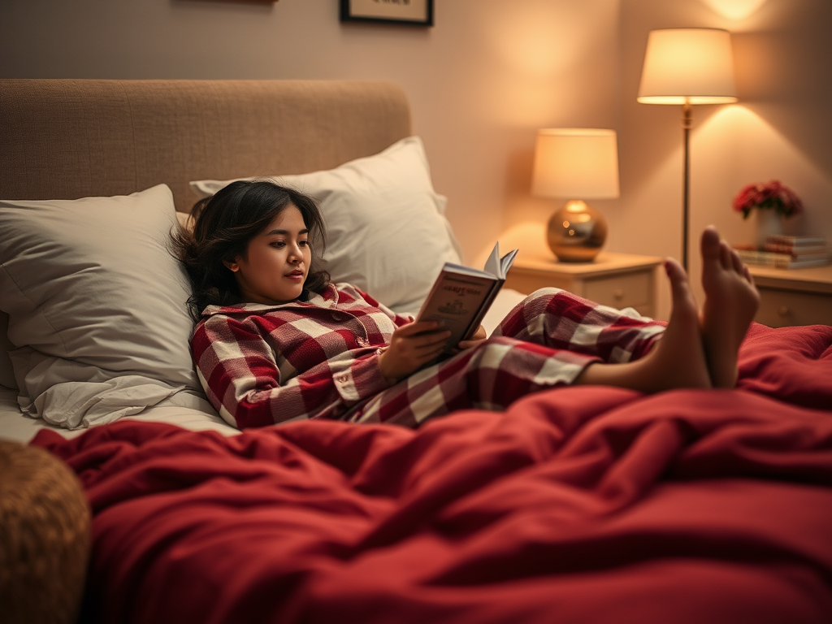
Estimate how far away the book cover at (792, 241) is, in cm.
286.7
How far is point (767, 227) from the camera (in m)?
2.975
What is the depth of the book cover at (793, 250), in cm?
286.1
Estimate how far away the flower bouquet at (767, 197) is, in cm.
295.5
